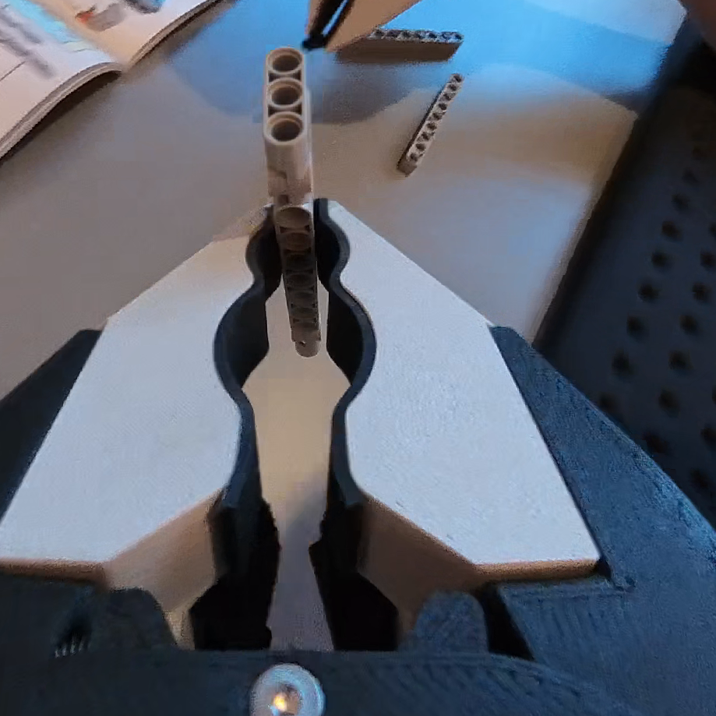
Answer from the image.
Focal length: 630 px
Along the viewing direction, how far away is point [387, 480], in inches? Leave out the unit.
3.0
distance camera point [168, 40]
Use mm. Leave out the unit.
262
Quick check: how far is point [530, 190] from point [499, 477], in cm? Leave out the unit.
26.7
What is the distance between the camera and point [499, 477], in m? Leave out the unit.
0.077
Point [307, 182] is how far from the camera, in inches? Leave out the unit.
4.2
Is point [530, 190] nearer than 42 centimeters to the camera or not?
Yes.
